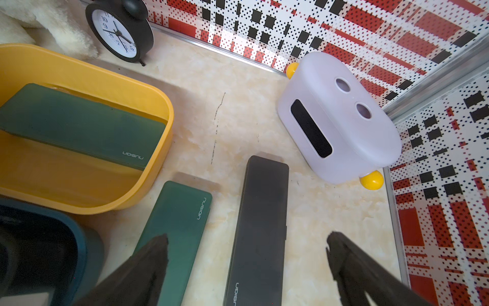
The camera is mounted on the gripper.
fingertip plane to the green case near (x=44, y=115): 16.2 centimeters
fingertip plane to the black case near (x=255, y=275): 6.6 centimeters
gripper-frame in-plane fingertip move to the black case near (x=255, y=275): Right 1.1 centimeters, then down 14.2 centimeters
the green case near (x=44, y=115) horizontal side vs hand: Left
